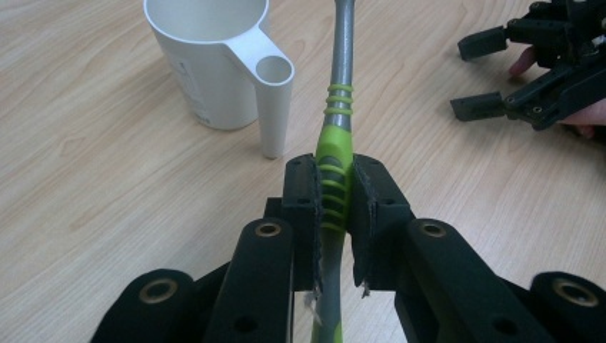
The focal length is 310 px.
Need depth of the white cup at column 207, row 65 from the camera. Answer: Maybe 18.8cm.
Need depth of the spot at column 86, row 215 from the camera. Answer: Maybe 22.3cm.
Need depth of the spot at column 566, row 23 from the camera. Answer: Maybe 24.6cm.
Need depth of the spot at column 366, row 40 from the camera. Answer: Maybe 32.4cm.
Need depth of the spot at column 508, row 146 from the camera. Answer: Maybe 28.4cm.
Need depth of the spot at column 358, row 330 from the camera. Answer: Maybe 20.7cm.
